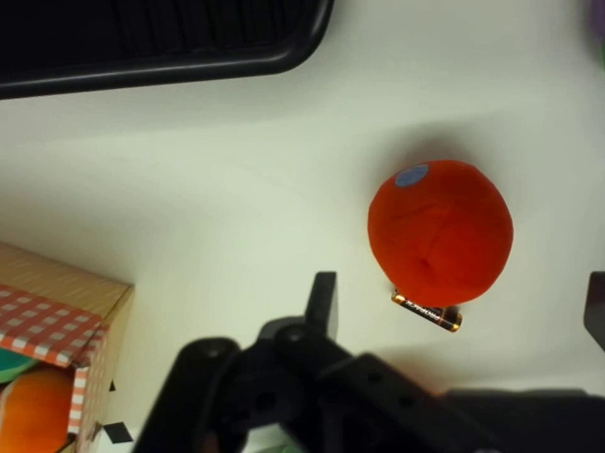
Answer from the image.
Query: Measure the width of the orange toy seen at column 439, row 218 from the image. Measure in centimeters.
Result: 7.3 cm
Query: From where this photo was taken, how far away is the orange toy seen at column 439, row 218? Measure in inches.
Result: 8.8 in
